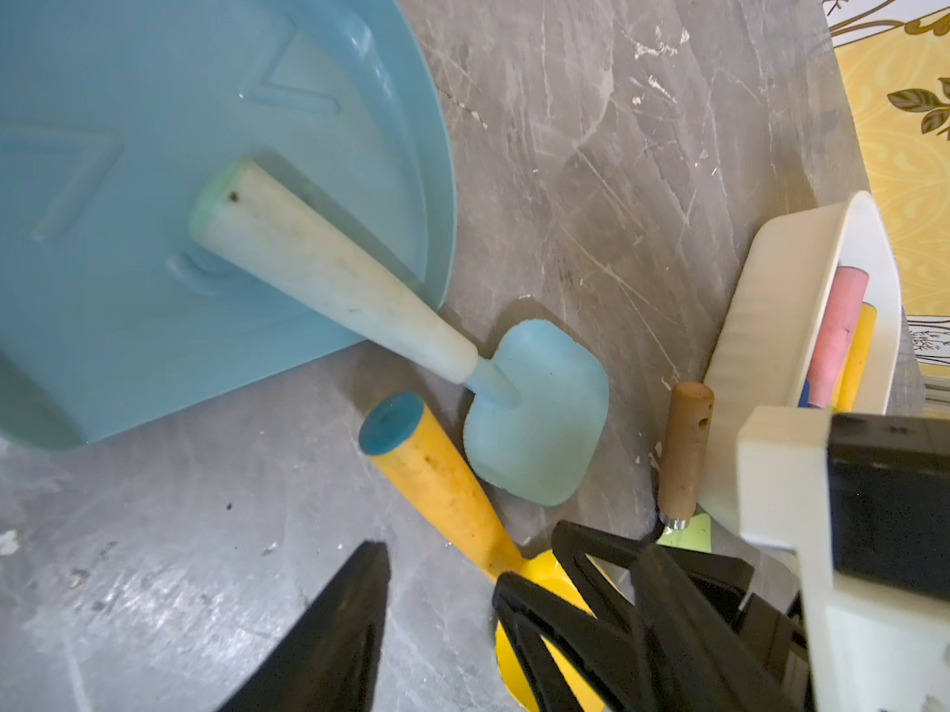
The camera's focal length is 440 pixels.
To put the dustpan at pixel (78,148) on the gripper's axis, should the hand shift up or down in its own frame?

It's up.

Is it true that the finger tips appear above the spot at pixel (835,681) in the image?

Yes.

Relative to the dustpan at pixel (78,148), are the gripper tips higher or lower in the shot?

The gripper tips are lower in the shot.

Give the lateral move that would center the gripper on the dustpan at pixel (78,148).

108 mm to the left, more or less.

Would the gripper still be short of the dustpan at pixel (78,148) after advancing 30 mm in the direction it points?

Yes.

